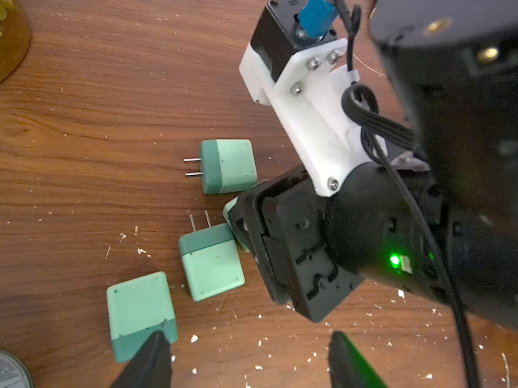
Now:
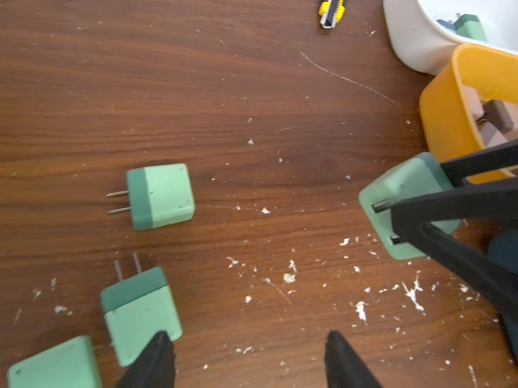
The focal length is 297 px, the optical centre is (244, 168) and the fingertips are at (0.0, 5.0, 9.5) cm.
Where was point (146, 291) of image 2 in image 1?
[216, 242]
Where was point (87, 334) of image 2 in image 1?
[165, 272]
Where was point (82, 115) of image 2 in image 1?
[160, 93]
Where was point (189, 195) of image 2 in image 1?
[253, 167]
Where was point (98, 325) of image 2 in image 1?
[172, 268]
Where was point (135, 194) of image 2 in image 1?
[208, 161]
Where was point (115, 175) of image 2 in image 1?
[187, 146]
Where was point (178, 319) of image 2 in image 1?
[241, 269]
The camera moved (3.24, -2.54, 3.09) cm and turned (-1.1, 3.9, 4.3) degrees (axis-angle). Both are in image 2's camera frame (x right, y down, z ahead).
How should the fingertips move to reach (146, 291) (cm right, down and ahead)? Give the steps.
Same point in image 1: (216, 242)
Lens distortion: small
With the camera's turn undone = (216, 242) rotated by (1.1, -3.9, -4.3) degrees = (201, 239)
Parallax in x = 201 - 146 = 55 px
Pixels from centre = 201 - 244 = -43 px
Depth = (focal length · move right - pixels from centre · move ahead) / parallax = (297 · 3.24 - (-43) · 3.09) / 55 = (962.28 - (-132.87)) / 55 = 1095.15 / 55 = 19.9 cm
Right of the camera ≈ -6.6 cm
Down from the camera ≈ 7.7 cm
From the fingertips = (right, down, depth) - fingertips = (-6.6, 7.7, 19.9) - (0.0, 5.0, 9.5) = (-6.6, 2.7, 10.4) cm
If I closed now, would that point be between the fingertips? no
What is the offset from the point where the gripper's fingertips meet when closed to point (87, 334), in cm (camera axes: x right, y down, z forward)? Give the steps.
Same point in image 1: (165, 272)
Lens distortion: small
With the camera's turn undone = (165, 272) rotated by (1.1, -3.9, -4.3) degrees = (152, 274)
Parallax in x = 152 - 87 = 65 px
Pixels from centre = 152 - 244 = -92 px
Depth = (focal length · move right - pixels from centre · move ahead) / parallax = (297 · 3.24 - (-92) · 3.09) / 65 = (962.28 - (-284.28)) / 65 = 1246.56 / 65 = 19.2 cm
Right of the camera ≈ -10.2 cm
Down from the camera ≈ 10.0 cm
From the fingertips = (right, down, depth) - fingertips = (-10.2, 10.0, 19.2) - (0.0, 5.0, 9.5) = (-10.2, 5.0, 9.7) cm
If I closed now, would that point be between the fingertips? no
